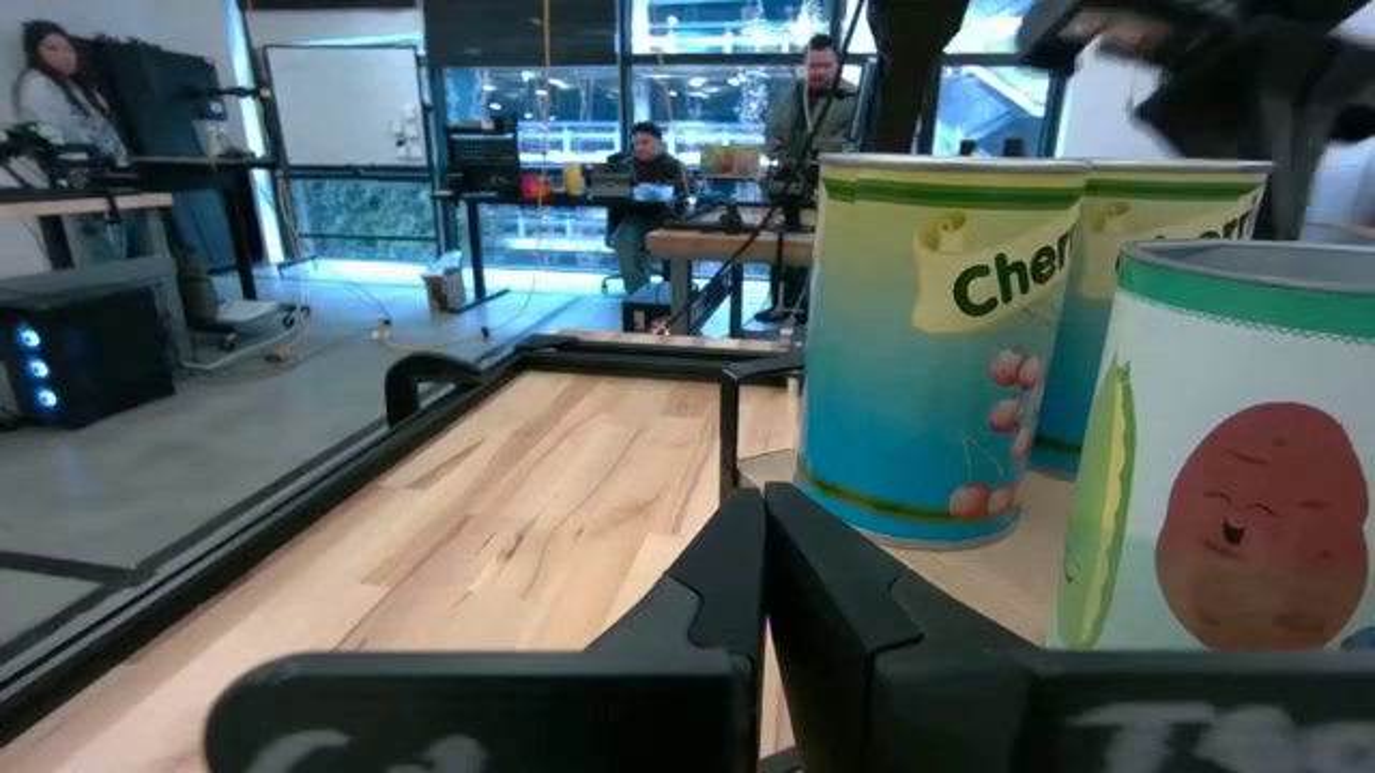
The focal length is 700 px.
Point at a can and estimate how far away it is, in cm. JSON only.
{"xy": [942, 228], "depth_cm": 16.0}
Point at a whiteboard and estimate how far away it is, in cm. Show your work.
Pixel: (346, 86)
Opposite edges: (276, 107), (420, 107)
Size in the image = 420 - 276 = 144 px
Physical size ~ 105.2 cm
Depth = focal length * physical size / size in the image = 700 * 105.2 / 144 = 511.4 cm
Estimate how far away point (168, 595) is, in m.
0.380
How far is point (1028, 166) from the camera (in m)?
0.153
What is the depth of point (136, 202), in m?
2.912
